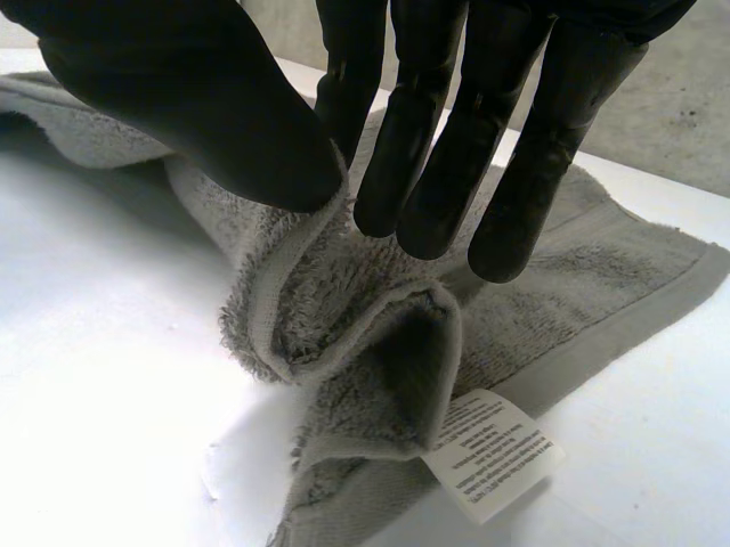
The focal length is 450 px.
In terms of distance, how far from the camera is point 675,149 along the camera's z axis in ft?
1.77

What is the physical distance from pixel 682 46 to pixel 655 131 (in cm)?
9.4

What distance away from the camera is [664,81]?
524 millimetres

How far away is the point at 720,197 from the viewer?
0.52 m

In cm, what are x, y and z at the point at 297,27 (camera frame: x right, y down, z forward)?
(-11.6, -44.1, 81.3)

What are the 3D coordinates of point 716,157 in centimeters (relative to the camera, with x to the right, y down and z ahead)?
(41.6, -13.1, 52.0)

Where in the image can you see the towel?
(616,284)

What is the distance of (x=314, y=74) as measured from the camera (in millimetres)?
781

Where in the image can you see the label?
(493, 455)

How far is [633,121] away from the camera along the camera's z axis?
1.825ft

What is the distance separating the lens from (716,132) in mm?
512

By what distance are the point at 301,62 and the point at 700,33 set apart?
0.60m

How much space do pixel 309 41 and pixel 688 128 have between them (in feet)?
1.99

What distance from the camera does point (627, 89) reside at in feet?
1.80

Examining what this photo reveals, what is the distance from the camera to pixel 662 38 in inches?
20.14
